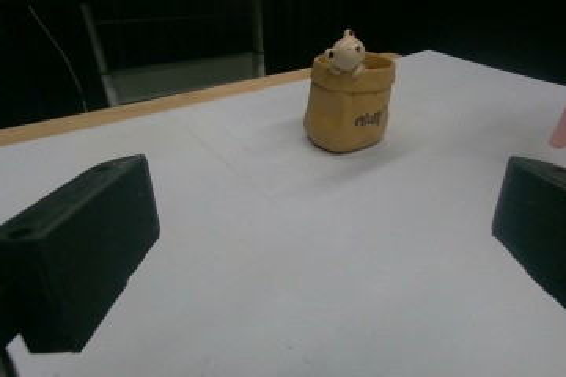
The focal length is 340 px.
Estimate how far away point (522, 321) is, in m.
0.18
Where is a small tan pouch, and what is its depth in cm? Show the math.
Location: (346, 118)
Edges: (310, 96), (387, 107)
Size in the image = sqrt((387 - 310)^2 + (107 - 96)^2) = 78 px
Real size ≈ 7.2 cm
Distance from the camera = focal length * real size / size in the image = 340 * 7.2 / 78 = 31.4 cm
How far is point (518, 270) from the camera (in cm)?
21.2
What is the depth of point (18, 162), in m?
0.29
